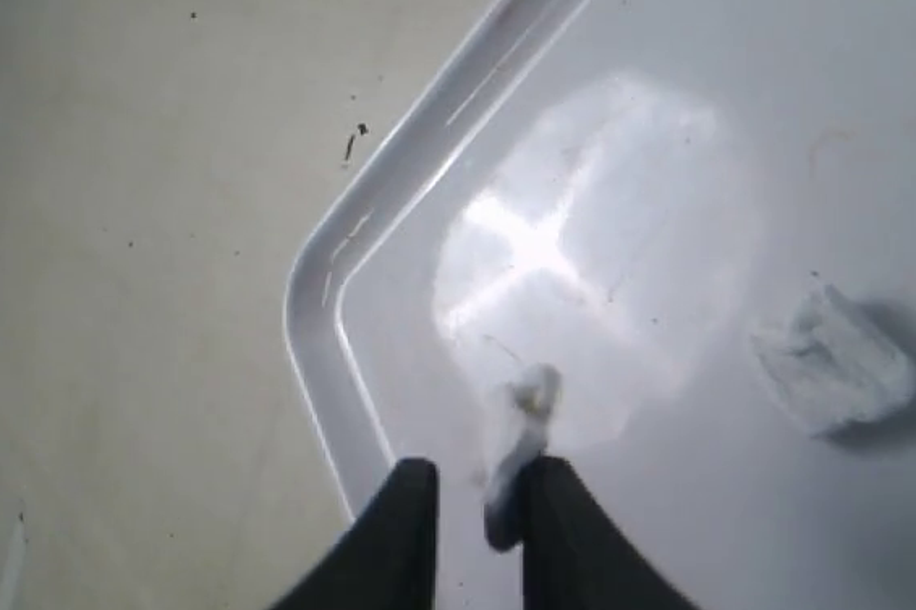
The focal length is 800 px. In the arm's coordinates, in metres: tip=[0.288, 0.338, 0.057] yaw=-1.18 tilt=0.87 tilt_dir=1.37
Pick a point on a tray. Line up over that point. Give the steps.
Tray: pixel (670, 135)
Where the gripper would land: (693, 479)
Gap right in the image ~ -0.007 m
Gap up in the image ~ 0.075 m
Image right, in the arm's axes = (cos(yaw), sin(yaw)) = (cos(-1.18), sin(-1.18)) = (0.381, -0.925)
Image up, in the arm's axes = (-sin(yaw), cos(yaw)) = (0.925, 0.381)
Move = gap right * image right + gap up * image up = -0.007 * (0.381, -0.925) + 0.075 * (0.925, 0.381) = (0.067, 0.035) m
New position = tip + move = (0.288, 0.338) + (0.067, 0.035) = (0.355, 0.373) m
Distance to move = sqrt(0.067**2 + 0.035**2) = 0.076 m
Lined up already (within 0.02 m)? 0.076 >= 0.02, so no
